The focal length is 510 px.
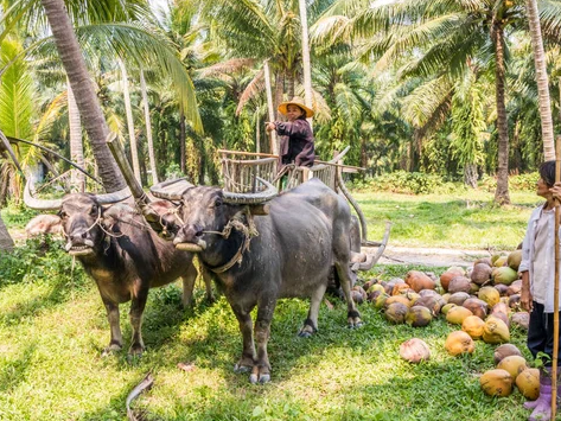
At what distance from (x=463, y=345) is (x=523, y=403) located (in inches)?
35.7

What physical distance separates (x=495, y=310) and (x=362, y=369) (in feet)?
5.74

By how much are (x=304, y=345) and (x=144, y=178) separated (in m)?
39.4

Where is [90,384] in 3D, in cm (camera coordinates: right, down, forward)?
(-159, 146, 423)

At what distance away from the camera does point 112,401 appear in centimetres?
387

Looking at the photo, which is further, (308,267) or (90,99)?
(90,99)

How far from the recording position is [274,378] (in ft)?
14.2

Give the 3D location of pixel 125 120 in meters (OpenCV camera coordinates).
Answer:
(-11.20, -6.49, 36.62)

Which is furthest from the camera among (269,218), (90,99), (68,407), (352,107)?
(352,107)

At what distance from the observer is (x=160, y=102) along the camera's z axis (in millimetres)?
33559

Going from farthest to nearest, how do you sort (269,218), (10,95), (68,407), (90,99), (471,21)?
1. (471,21)
2. (10,95)
3. (90,99)
4. (269,218)
5. (68,407)

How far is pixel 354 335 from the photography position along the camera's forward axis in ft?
17.3

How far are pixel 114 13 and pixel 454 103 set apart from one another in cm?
1982

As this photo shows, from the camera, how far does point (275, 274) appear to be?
14.7ft

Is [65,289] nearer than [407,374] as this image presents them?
No

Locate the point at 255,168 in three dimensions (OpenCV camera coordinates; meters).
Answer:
(-0.32, -0.53, 6.52)

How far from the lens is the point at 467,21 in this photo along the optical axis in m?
15.2

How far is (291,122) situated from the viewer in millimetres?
6973

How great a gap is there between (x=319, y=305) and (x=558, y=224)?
115 inches

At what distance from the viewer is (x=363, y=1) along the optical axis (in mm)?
15629

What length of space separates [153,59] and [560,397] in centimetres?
669

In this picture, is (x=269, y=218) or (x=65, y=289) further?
(x=65, y=289)

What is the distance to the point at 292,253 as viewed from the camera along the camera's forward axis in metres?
4.79
